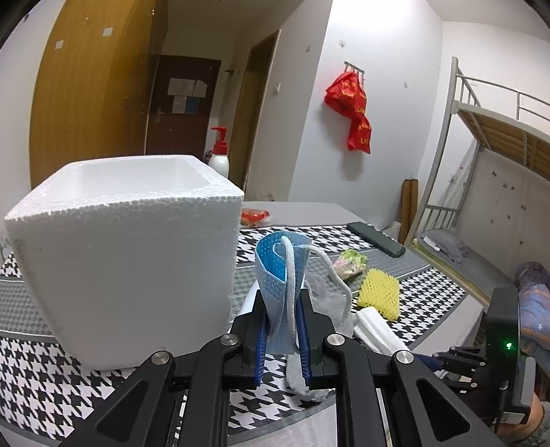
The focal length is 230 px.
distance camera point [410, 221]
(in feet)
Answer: 7.1 feet
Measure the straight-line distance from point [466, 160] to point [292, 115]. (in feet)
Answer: 5.9 feet
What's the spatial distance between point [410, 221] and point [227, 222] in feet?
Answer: 8.3 feet
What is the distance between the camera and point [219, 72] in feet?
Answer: 10.2 feet
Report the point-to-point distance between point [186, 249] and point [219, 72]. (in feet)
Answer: 13.2 feet
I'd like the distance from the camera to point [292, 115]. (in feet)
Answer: 5.0 feet
